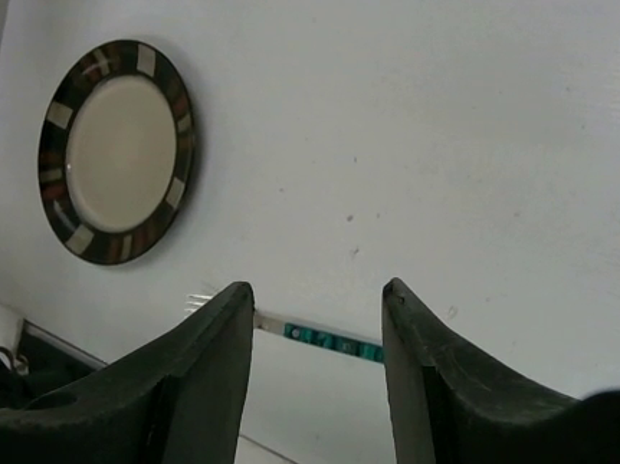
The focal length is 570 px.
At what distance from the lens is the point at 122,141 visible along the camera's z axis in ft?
1.883

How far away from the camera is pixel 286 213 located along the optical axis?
0.481 meters

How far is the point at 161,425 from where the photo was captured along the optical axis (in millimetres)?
73

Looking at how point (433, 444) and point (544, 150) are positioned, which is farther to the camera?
point (544, 150)

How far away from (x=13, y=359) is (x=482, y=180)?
1.825 ft

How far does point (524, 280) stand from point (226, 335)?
0.314 meters

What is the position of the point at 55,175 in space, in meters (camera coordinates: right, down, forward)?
(-0.270, -0.060, 0.612)

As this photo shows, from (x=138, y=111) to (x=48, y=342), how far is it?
27.8 centimetres

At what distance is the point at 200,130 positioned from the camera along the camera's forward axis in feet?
1.742

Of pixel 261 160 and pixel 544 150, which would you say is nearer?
pixel 544 150

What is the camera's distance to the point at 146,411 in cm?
7.0

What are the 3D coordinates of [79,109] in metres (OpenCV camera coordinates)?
(-0.242, -0.129, 0.605)

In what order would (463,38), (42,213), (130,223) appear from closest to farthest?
(463,38) → (130,223) → (42,213)

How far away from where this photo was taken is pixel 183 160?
0.520 meters

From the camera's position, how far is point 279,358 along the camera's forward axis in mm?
479

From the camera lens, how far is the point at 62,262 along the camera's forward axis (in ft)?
2.065

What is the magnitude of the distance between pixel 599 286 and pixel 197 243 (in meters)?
0.338

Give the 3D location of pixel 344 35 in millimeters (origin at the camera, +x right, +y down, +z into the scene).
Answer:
(28, -159, 454)

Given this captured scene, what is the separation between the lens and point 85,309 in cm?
60.7

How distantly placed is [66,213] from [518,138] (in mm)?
452

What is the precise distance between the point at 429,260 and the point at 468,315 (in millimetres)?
48

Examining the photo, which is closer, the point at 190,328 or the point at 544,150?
the point at 190,328

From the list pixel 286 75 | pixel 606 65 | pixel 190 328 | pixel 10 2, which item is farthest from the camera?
pixel 10 2
